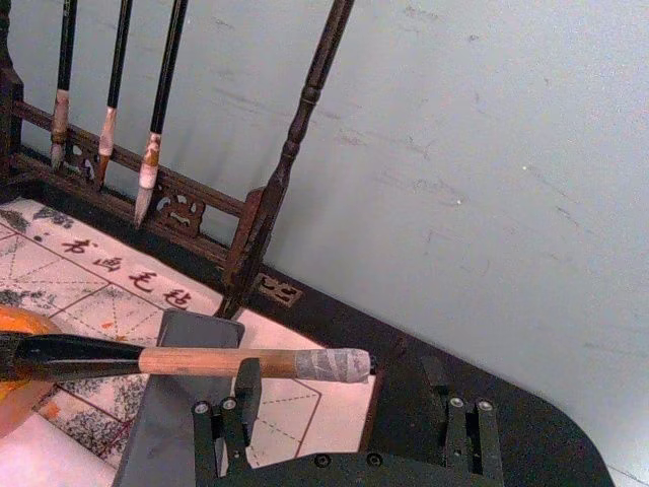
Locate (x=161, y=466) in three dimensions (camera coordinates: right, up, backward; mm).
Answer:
(-70, -97, -172)

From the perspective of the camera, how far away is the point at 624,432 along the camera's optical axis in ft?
1.36

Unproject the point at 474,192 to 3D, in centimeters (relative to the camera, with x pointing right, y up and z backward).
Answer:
(14.2, 4.9, -37.4)

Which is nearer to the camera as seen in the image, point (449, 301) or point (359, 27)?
point (359, 27)

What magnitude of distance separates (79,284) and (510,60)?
401 mm

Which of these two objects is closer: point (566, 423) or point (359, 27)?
point (359, 27)

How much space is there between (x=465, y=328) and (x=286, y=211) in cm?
22.8

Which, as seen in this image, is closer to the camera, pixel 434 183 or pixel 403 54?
pixel 403 54

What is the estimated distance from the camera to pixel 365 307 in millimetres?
445

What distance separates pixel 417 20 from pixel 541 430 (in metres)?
0.39

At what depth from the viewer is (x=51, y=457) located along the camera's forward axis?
0.21m

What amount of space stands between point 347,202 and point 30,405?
0.980ft

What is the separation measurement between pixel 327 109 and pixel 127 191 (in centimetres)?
24.9

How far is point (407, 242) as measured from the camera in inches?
16.07

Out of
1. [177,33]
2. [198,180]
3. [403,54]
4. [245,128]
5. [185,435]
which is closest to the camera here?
[185,435]

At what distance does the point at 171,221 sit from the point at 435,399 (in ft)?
0.87

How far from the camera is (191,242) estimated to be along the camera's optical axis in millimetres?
333

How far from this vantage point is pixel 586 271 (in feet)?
1.21

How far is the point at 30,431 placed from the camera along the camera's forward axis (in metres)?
0.22

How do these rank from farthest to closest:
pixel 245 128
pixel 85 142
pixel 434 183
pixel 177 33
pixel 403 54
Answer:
pixel 245 128
pixel 434 183
pixel 403 54
pixel 85 142
pixel 177 33

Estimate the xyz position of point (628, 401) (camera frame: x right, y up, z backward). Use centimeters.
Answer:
(31.0, -16.0, -40.2)

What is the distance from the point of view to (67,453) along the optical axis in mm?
213

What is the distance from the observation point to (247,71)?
39.1 centimetres
